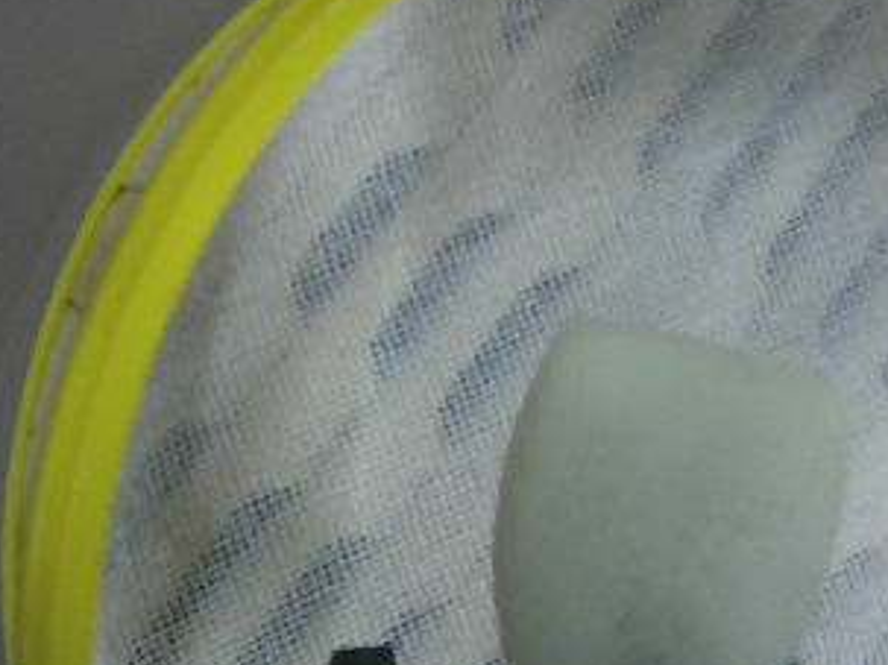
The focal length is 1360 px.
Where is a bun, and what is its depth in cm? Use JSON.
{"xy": [669, 531], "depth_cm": 15.4}
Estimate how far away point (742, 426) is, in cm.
15.8
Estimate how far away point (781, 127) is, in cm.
21.9
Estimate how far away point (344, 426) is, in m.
0.199
